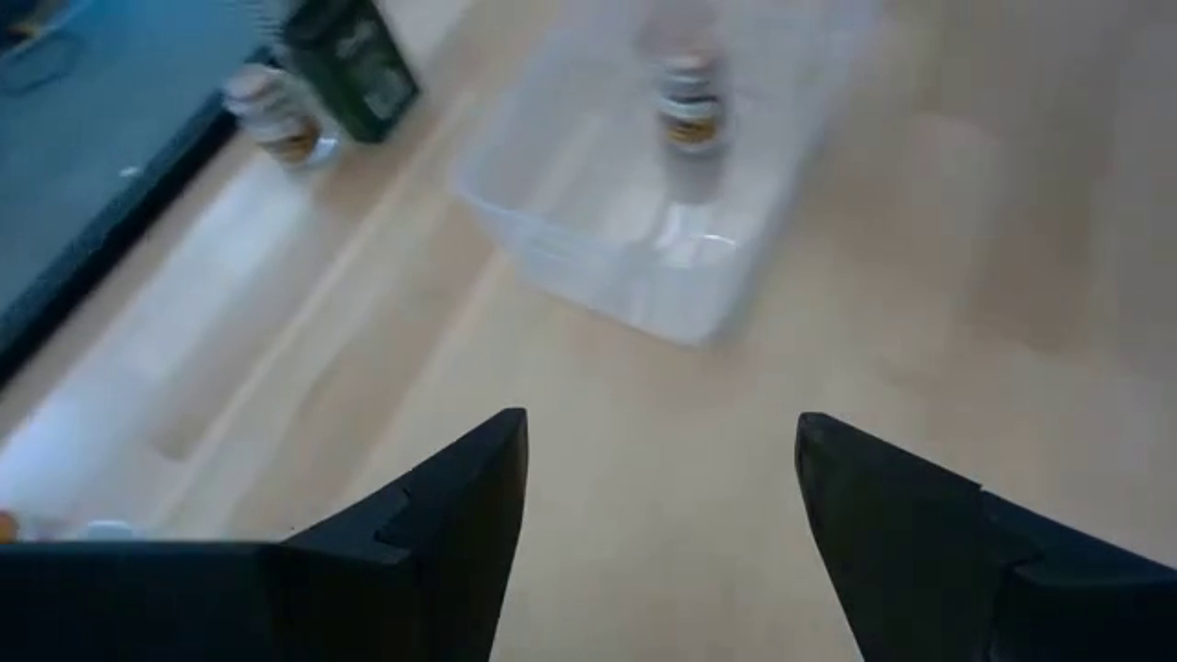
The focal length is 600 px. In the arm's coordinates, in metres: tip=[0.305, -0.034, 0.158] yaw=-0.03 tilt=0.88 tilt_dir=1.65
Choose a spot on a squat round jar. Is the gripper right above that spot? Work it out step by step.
Squat round jar: at (685, 100)
Spot straight below the gripper: (672, 578)
Error right in the image ≈ 0.024 m
Error up in the image ≈ 0.228 m
Image right, in the arm's axes = (cos(yaw), sin(yaw)) = (cos(-0.03), sin(-0.03)) = (1.000, -0.030)
Image up, in the arm's axes = (-sin(yaw), cos(yaw)) = (0.030, 1.000)
Move = error right * image right + error up * image up = 0.024 * (1.000, -0.030) + 0.228 * (0.030, 1.000) = (0.031, 0.227) m
Target = tip + move = (0.305, -0.034) + (0.031, 0.227) = (0.336, 0.193) m
Length of the move = sqrt(0.031^2 + 0.227^2) = 0.229 m
Lined up (within 0.02 m)? 0.229 >= 0.02, so no
